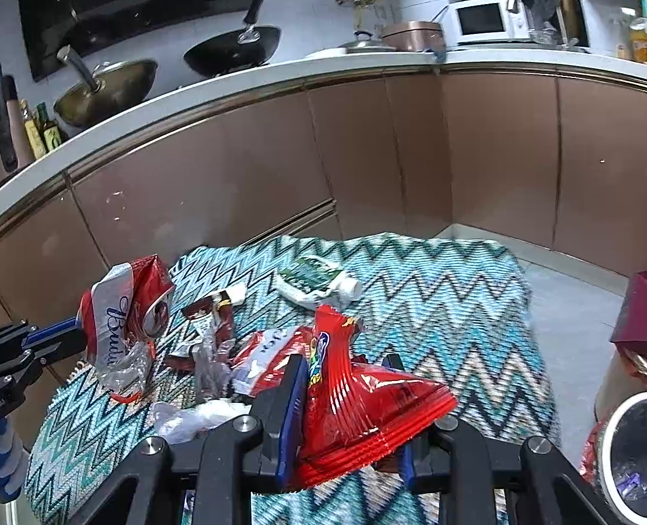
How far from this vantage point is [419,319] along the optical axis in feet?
1.080

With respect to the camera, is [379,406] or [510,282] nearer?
[379,406]

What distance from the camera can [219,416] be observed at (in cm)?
24.0

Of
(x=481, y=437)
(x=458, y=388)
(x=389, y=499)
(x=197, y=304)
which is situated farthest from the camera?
(x=197, y=304)

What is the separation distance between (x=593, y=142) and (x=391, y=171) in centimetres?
68.2

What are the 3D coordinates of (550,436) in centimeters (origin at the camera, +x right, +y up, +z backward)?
(17.7, -13.4, -17.2)

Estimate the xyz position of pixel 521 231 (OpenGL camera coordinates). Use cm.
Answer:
(74.6, 12.8, -102.6)

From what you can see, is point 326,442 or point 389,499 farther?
point 389,499

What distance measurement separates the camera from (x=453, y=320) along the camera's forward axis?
312 millimetres

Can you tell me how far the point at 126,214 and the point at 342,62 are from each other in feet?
2.097

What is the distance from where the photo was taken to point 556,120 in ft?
2.351

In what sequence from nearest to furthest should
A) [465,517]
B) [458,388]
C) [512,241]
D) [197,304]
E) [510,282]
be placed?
[465,517]
[458,388]
[510,282]
[197,304]
[512,241]

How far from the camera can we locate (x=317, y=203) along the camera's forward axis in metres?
0.819

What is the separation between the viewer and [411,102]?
0.927 meters

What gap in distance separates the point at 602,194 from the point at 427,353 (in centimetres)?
93.4

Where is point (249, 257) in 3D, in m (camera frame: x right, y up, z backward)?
(-0.134, 0.010, -0.558)

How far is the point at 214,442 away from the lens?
68 millimetres

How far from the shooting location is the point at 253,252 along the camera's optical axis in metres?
0.566

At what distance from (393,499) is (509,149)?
1.105m

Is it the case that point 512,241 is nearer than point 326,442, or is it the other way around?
point 326,442

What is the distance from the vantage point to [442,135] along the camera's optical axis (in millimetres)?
1075

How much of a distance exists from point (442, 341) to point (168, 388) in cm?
31.7
